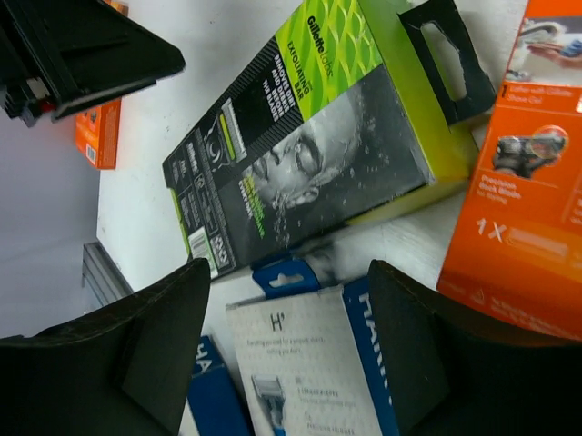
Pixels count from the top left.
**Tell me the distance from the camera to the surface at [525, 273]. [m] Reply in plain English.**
Looking through the camera, the surface at [525, 273] is about 0.129 m away.

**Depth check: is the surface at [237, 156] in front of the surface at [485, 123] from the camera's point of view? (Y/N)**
N

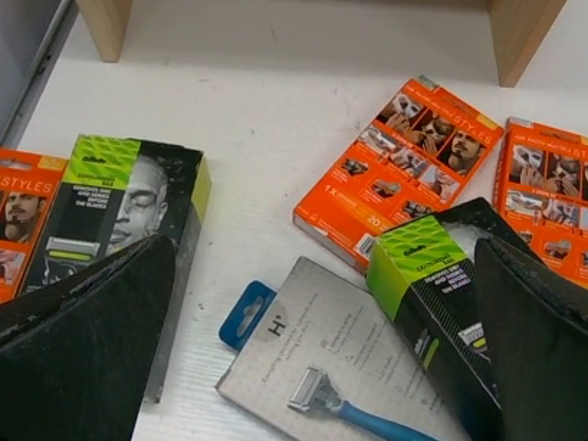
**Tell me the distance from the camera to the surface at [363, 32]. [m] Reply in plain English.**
Looking through the camera, the surface at [363, 32] is about 0.561 m away.

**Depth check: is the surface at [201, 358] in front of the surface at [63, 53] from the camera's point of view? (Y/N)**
Y

